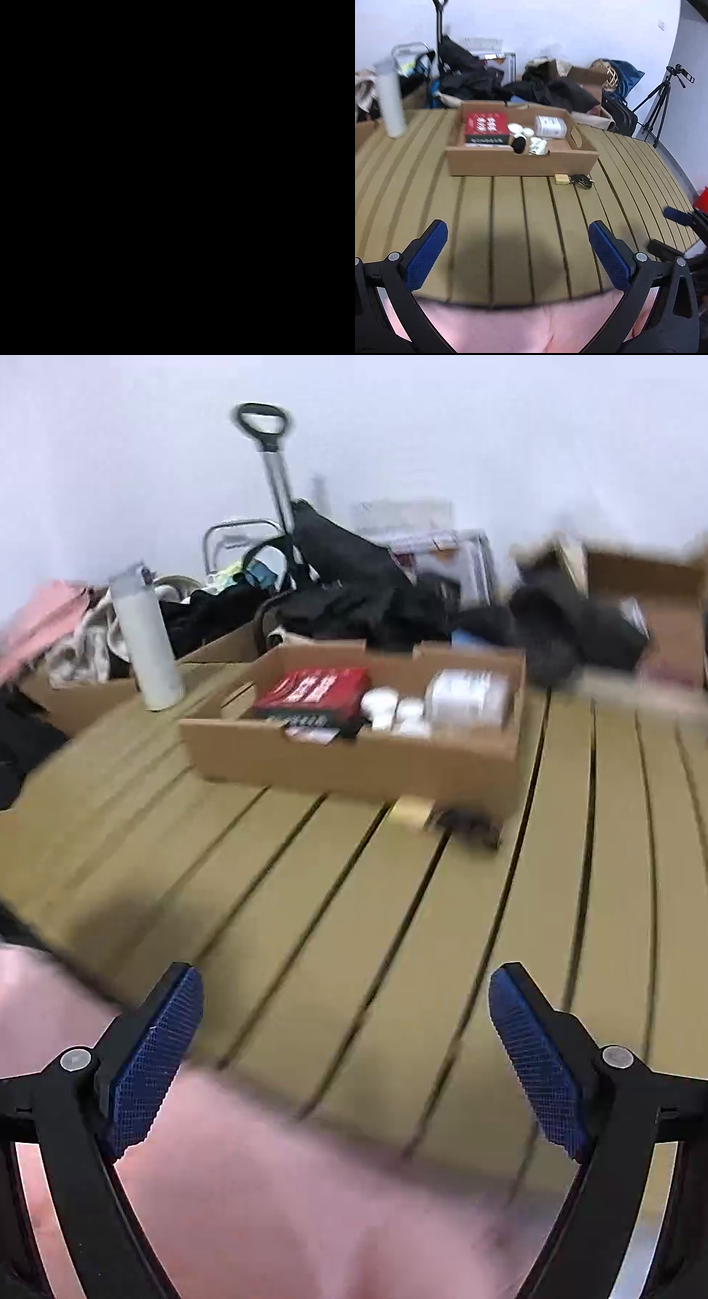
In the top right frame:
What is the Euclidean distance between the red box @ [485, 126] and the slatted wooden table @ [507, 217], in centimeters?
Around 23.1 cm, point to point.
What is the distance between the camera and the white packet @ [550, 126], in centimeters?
Roughly 42.9 cm.
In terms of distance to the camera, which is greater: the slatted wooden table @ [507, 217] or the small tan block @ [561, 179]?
My answer is the small tan block.
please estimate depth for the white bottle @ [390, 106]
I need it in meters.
About 0.278 m from the camera.
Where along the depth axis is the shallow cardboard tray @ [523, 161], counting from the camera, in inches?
Looks like 12.3 in.
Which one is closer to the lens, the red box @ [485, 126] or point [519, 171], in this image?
Point [519, 171], by the look of it.
